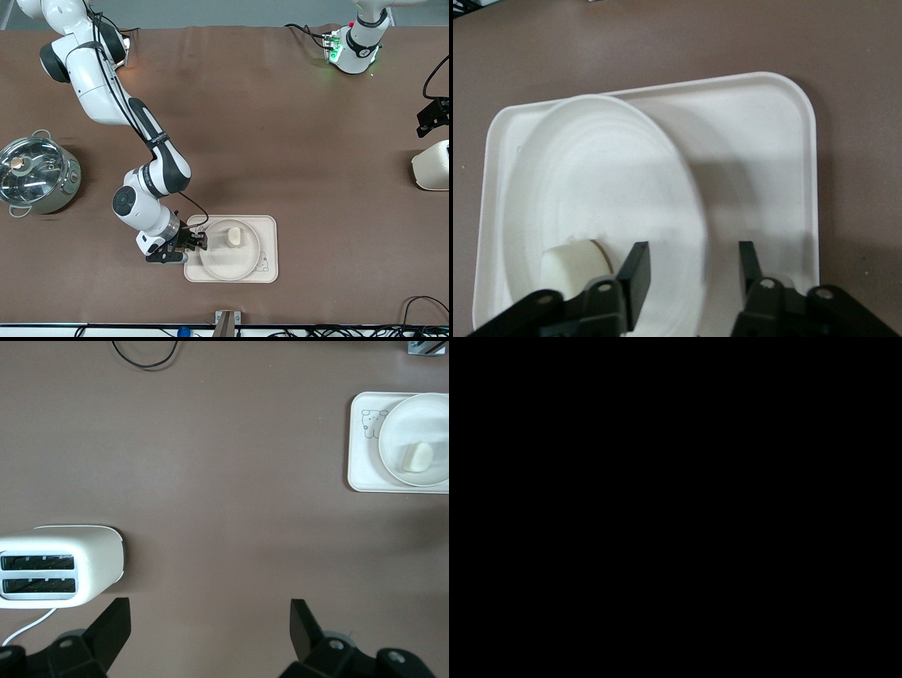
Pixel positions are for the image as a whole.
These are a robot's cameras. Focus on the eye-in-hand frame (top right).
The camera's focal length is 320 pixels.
How far does the bun at pixel column 574, row 268 sit to either side of the jaws? In centimeters, please.
8 cm to the left

The tray at pixel column 768, row 149 is the target. How far do I shift sideways and vertically to align? In centimeters, please.
4 cm to the right; 5 cm up

What's the z-distance of the tray at pixel column 768, row 149 from the camera? In centimeters, please.
approximately 19 cm

